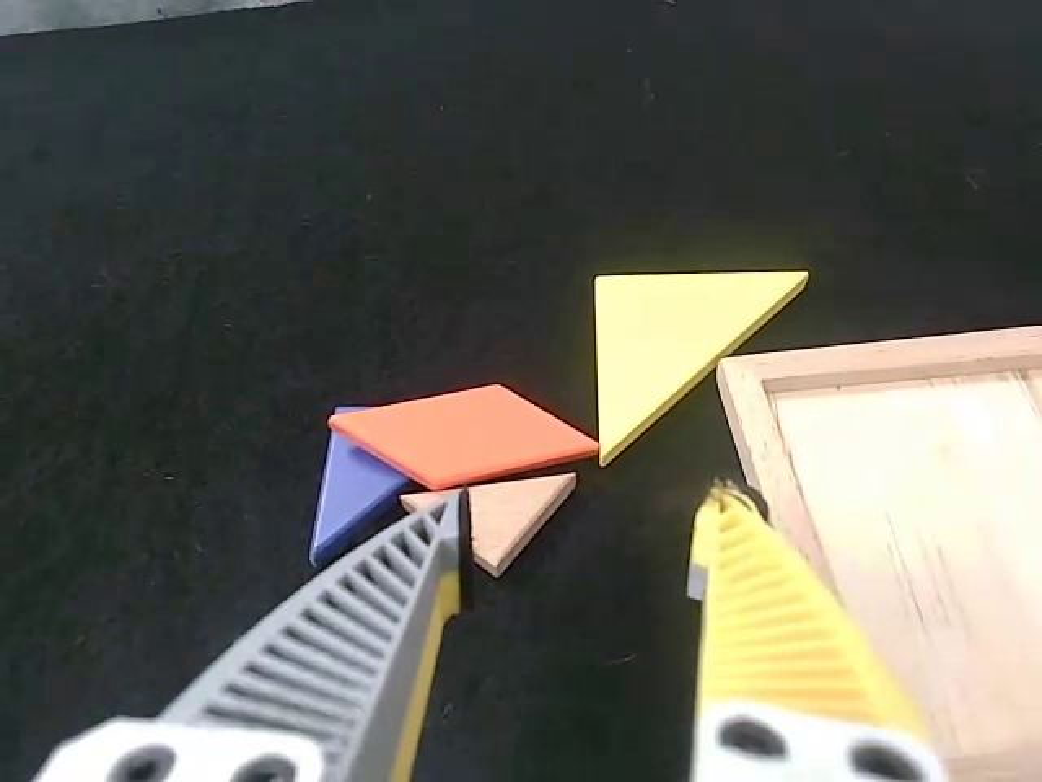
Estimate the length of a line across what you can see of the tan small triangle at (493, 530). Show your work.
Physical size ≈ 2.4 cm
Opposite edges: (487, 485), (499, 575)
Size in the image = √((499 − 487)² + (575 − 485)²) = 91 px
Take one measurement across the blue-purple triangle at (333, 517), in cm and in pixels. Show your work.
Physical size ≈ 3.1 cm
Opposite edges: (310, 555), (373, 454)
Size in the image = √((373 − 310)² + (555 − 454)²) = 119 px
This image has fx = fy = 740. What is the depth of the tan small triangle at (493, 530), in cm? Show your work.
Depth = focal length × physical size / size in the image = 740 × 2.4 / 91 = 19.5 cm
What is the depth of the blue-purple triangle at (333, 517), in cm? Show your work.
Depth = focal length × physical size / size in the image = 740 × 3.1 / 119 = 19.3 cm
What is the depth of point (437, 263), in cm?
26.3
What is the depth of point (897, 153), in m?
0.267
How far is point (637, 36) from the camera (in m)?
0.339
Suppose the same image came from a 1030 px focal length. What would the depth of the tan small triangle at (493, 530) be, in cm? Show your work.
Depth = focal length × physical size / size in the image = 1030 × 2.4 / 91 = 27.2 cm
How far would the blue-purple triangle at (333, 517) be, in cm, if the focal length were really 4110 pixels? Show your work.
Depth = focal length × physical size / size in the image = 4110 × 3.1 / 119 = 107.1 cm
